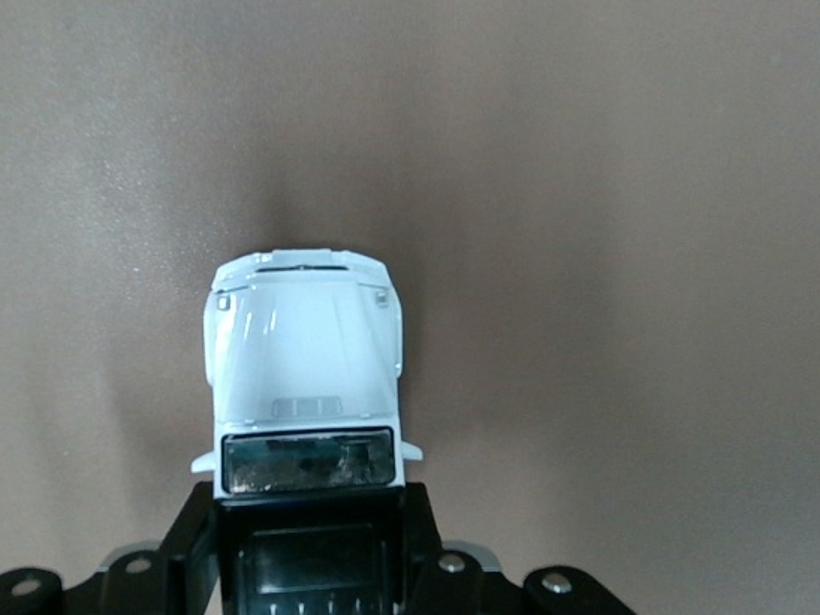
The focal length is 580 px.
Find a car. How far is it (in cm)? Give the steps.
Position in the image: (303, 322)
Edges: (293, 250), (308, 489)
Size in pixels = √((308 − 293)² + (489 − 250)²) = 239 px
Real size ≈ 5.8 cm
Depth = focal length × real size ÷ size in pixels = 580 × 5.8 ÷ 239 = 14.1 cm
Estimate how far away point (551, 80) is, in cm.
16.5
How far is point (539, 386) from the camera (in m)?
0.179
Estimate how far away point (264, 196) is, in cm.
16.1
